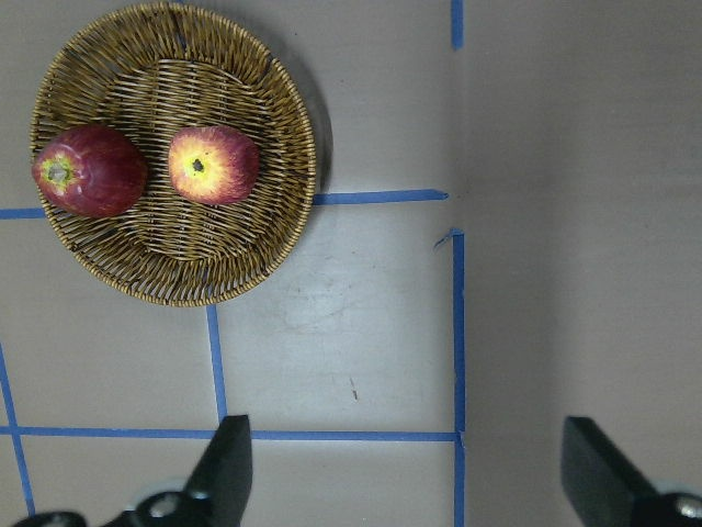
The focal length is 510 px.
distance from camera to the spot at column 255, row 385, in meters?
Estimated at 0.514 m.

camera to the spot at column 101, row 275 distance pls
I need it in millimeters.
I'd say 455 mm.

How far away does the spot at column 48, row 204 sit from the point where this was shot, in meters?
0.450 m.

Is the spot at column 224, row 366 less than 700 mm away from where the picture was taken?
yep

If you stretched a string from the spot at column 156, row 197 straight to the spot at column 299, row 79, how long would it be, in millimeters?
It's about 170 mm.

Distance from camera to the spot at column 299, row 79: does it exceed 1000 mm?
nope

